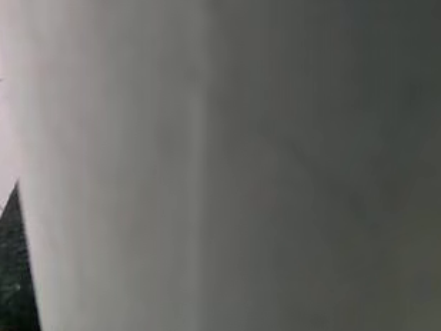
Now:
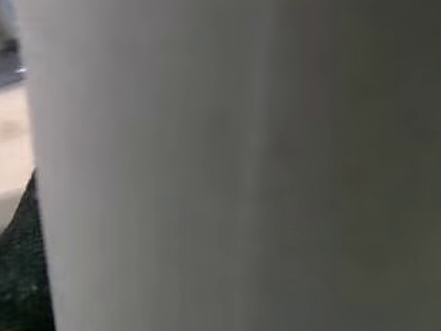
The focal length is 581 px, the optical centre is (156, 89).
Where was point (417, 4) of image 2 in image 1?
out of view
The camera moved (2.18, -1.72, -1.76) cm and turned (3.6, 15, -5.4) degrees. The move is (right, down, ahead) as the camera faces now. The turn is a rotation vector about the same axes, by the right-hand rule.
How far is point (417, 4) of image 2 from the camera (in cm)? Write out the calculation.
Same point in image 1: out of view, so can't triangulate
Depth: about 4.3 cm
